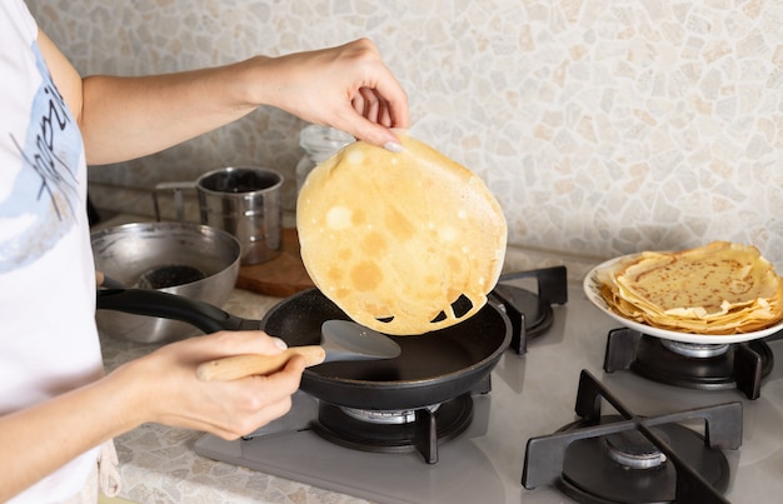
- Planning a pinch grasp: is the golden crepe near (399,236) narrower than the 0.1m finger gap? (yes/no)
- no
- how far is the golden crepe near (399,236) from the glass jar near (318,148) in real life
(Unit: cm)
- 37.4cm
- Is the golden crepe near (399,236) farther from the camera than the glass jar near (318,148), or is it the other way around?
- the glass jar
